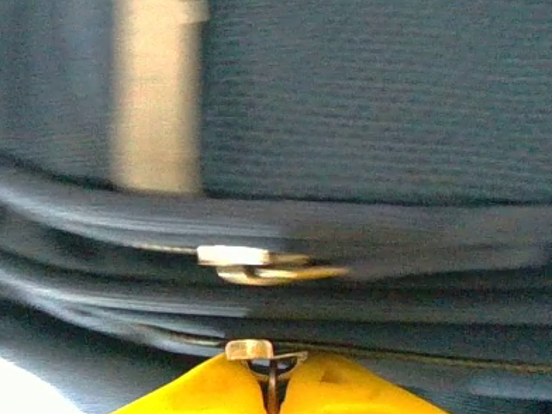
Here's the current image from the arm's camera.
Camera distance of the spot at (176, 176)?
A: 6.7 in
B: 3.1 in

B

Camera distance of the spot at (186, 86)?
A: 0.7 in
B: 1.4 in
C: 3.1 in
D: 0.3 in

C

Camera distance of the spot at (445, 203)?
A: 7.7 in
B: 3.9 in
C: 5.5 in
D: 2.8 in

D

